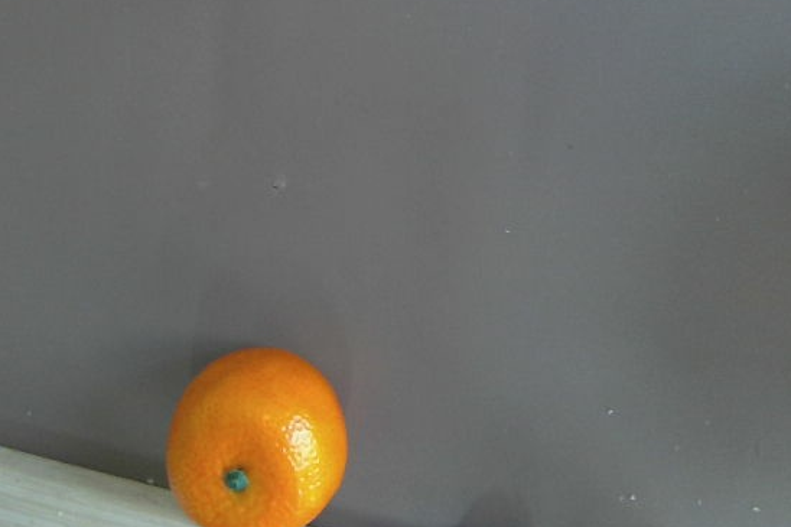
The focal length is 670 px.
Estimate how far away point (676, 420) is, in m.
0.278
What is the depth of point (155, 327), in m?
0.296
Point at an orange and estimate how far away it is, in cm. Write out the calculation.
Position in the image: (257, 446)
Opposite edges: (169, 440), (347, 440)
Size in pixels = 347 - 169 = 178 px
True size ~ 7.3 cm
Depth = focal length * true size / size in pixels = 670 * 7.3 / 178 = 27.5 cm
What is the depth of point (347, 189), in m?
0.282
